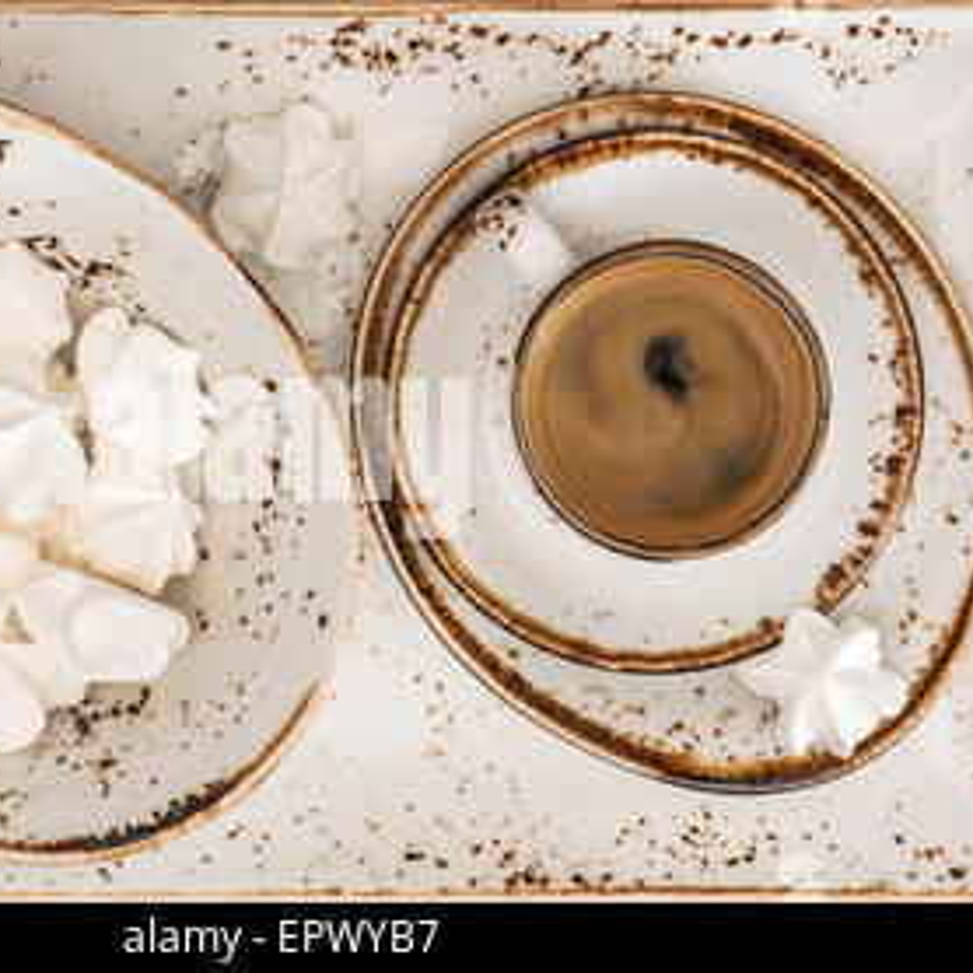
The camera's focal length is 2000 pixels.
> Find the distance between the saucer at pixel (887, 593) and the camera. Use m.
about 0.427m
